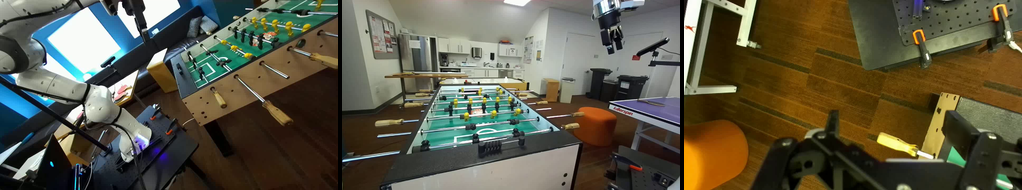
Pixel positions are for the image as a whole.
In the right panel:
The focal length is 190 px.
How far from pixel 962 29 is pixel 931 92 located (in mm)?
899

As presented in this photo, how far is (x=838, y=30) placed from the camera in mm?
1612

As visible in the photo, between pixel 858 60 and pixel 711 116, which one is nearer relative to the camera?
pixel 858 60

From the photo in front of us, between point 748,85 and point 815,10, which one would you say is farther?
point 748,85

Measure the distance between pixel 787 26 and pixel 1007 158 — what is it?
6.238ft

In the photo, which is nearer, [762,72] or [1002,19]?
[1002,19]

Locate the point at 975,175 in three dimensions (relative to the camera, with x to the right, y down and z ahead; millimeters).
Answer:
(47, 31, 76)

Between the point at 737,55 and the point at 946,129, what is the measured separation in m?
2.20

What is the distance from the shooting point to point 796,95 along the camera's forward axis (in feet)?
5.76

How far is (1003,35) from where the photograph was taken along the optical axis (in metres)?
0.54

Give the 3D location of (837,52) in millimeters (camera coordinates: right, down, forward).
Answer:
(-140, -361, 1624)

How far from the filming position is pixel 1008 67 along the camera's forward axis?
1309mm

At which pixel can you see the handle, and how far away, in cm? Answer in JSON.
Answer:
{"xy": [896, 143], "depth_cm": 59.6}

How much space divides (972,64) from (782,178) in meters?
1.56

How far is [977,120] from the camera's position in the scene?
51.4 centimetres

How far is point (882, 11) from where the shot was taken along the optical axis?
2.150ft

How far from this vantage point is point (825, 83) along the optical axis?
1.67m

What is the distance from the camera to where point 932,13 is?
0.61 meters
